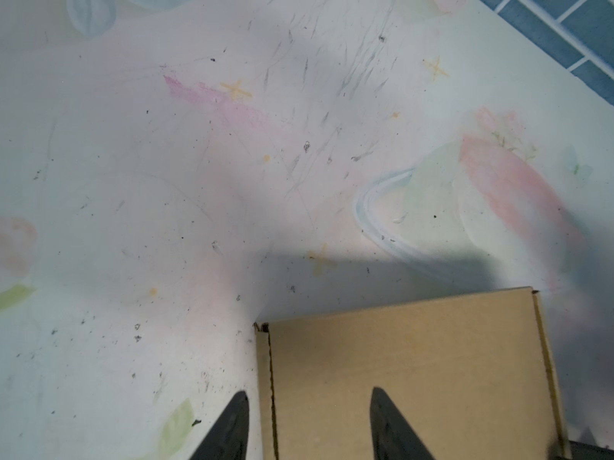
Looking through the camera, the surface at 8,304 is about 14.3 centimeters away.
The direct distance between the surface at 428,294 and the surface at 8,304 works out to 28.0 centimeters.
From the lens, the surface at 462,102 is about 27.3 centimeters away.
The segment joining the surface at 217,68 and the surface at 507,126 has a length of 29.2 centimeters.
